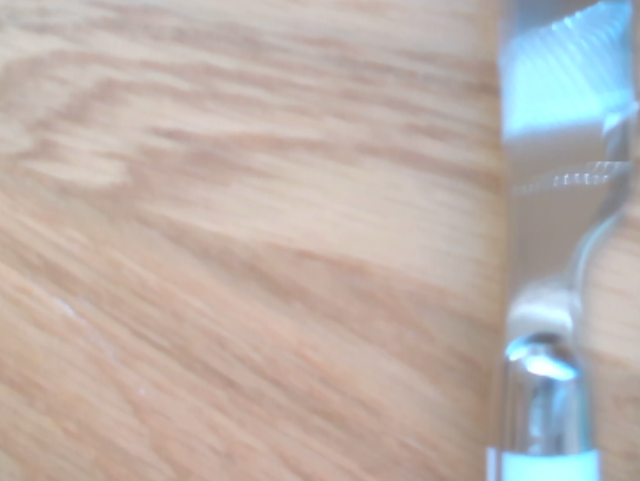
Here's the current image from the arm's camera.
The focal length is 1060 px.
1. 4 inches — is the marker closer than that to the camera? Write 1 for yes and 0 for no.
I can't answer that: there isn't a marker in the photo.
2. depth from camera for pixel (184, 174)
I'd say 5.6 inches.
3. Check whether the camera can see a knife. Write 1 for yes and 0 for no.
1
